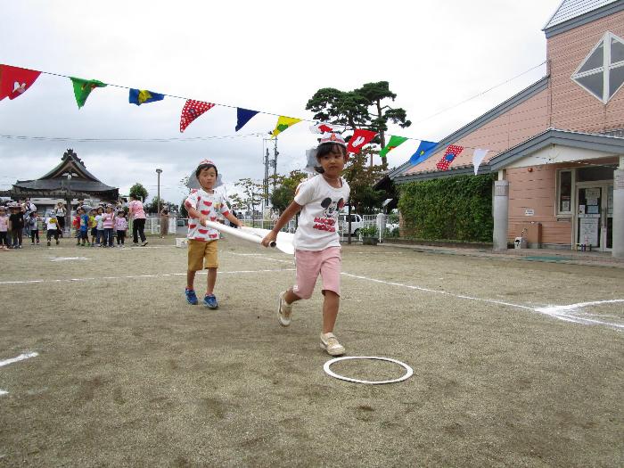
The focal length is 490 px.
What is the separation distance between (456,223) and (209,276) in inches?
653

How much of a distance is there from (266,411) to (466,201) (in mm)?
18945

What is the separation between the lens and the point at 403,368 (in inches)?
137

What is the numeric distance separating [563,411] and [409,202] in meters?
21.2

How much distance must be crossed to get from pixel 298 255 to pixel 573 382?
228 centimetres

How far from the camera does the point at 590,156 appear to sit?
47.8 feet

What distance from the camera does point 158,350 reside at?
12.8 ft

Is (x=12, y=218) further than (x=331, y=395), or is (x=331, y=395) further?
(x=12, y=218)

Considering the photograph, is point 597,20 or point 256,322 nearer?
point 256,322

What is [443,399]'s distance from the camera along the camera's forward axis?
9.48ft

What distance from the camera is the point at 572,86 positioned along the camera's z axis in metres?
16.9

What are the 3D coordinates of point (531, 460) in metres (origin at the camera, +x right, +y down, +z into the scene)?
(0.98, 1.01, 2.20)

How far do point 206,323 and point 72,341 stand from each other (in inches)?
50.0

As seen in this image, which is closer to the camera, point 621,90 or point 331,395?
point 331,395

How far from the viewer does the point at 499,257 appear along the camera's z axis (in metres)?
15.5

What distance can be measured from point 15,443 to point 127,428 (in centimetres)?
49

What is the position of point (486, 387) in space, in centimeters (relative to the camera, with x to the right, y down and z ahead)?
(110, 97, 312)

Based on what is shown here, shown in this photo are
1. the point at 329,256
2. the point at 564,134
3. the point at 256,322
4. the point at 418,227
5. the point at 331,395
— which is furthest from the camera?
the point at 418,227

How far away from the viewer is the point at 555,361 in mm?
3699

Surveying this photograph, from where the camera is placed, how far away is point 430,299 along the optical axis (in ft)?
21.4

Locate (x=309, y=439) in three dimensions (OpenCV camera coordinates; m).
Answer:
(-0.01, 0.98, 2.36)

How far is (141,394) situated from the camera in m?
2.92

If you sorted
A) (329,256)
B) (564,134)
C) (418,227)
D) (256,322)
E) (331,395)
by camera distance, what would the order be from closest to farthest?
(331,395) < (329,256) < (256,322) < (564,134) < (418,227)
